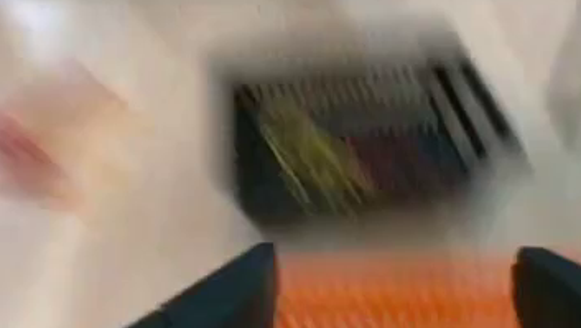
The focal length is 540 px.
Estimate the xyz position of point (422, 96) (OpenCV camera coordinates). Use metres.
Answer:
(0.087, -0.044, 0.343)

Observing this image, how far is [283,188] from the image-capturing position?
0.885ft

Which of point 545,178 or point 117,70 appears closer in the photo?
point 545,178

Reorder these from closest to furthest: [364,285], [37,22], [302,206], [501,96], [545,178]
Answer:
1. [364,285]
2. [302,206]
3. [545,178]
4. [501,96]
5. [37,22]

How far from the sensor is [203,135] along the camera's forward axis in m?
0.374

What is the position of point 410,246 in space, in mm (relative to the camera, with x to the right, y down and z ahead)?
(68, 46, 293)

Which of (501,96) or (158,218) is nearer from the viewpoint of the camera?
(158,218)

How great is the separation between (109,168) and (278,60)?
0.158 m

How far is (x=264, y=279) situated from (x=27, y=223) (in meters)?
0.283

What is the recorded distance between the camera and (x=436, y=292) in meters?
0.213

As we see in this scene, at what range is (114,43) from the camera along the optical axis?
467mm

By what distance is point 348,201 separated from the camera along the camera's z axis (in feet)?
0.878

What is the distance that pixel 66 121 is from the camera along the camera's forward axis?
397mm

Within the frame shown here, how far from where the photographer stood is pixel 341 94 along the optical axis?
343 mm

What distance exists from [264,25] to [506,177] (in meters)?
0.253

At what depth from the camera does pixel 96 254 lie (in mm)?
309

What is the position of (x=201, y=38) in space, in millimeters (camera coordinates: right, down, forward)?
(-74, -107, 463)

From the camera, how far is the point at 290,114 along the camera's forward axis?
1.094ft

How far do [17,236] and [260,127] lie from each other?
0.507 ft

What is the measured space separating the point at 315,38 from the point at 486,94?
0.617 ft

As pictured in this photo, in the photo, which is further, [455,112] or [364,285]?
[455,112]

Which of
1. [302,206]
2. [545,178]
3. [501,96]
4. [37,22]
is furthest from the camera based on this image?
[37,22]

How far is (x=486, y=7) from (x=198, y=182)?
311 mm
